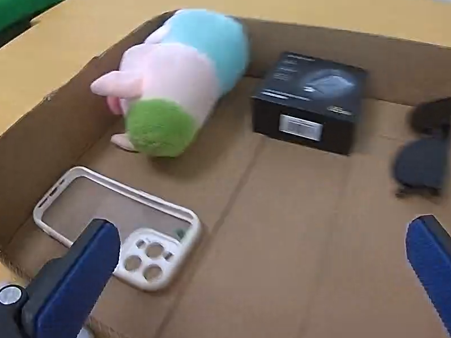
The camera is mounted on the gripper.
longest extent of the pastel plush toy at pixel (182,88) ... 18.4 centimeters
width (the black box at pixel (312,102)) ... 10.2 centimeters
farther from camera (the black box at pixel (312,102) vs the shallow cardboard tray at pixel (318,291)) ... the black box
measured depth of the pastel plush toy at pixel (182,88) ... 29.6 centimeters
